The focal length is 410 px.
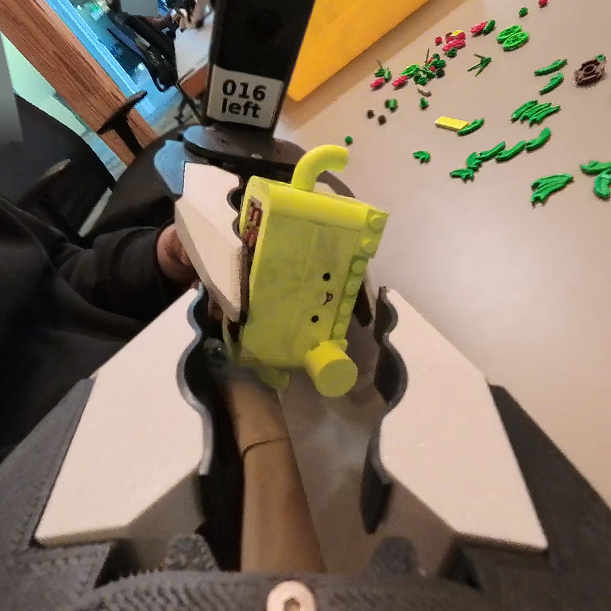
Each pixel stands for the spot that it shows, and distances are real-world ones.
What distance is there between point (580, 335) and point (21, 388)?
0.277m

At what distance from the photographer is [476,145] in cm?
29.2

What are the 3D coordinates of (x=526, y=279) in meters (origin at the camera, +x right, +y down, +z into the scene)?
(0.106, -0.011, 0.202)

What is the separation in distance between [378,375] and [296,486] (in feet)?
0.401

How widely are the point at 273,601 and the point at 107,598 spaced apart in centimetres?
2.0

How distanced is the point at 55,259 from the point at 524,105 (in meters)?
0.399

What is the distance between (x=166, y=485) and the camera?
0.217ft

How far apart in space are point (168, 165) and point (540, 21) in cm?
34.6

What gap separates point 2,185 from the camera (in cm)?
113.7

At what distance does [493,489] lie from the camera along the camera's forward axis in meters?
0.068

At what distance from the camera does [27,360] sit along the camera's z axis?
0.236 meters

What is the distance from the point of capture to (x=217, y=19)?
20.5 cm

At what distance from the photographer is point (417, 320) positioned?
0.371 feet

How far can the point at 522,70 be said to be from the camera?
323 mm

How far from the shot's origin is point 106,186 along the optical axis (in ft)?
5.036

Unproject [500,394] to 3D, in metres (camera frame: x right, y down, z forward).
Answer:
(0.042, 0.019, 0.089)

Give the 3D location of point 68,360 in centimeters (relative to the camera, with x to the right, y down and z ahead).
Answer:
(-15.1, 3.6, 25.5)

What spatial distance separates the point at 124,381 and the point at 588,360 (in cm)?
16.8
